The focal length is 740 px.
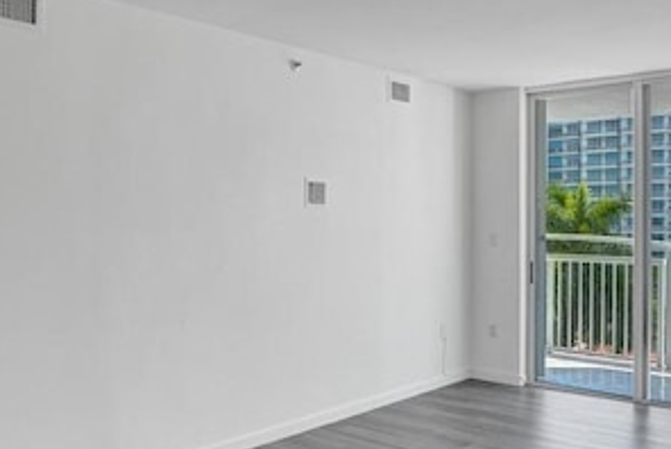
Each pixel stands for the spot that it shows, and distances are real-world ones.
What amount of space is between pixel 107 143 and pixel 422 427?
9.08ft

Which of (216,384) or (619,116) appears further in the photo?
(619,116)

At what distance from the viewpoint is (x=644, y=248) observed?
5.61 m

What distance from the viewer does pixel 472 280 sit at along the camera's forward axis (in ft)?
21.2

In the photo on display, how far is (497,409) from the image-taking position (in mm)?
5400

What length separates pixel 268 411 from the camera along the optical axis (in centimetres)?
461

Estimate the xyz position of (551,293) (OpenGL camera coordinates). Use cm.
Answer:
(183, -59, -630)

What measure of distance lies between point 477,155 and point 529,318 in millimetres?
1451

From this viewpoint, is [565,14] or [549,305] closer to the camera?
[565,14]

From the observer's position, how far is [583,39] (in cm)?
450

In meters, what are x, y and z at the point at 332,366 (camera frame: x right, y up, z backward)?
(-0.03, -0.98, -5.10)

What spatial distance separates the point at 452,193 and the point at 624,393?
6.76 feet

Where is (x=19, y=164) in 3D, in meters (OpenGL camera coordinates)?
(-1.45, 0.28, -3.36)

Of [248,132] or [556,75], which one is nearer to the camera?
[248,132]

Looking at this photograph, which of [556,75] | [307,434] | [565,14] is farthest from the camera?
[556,75]

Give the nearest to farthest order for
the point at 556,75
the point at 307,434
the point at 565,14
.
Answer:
the point at 565,14 < the point at 307,434 < the point at 556,75

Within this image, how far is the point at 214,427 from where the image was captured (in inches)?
168

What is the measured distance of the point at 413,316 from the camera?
586 centimetres

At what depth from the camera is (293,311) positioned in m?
4.78

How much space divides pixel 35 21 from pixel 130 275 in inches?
52.0

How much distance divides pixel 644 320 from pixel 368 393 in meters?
2.15

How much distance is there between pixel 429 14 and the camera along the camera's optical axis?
3.99 meters

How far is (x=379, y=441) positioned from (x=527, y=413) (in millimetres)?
1253
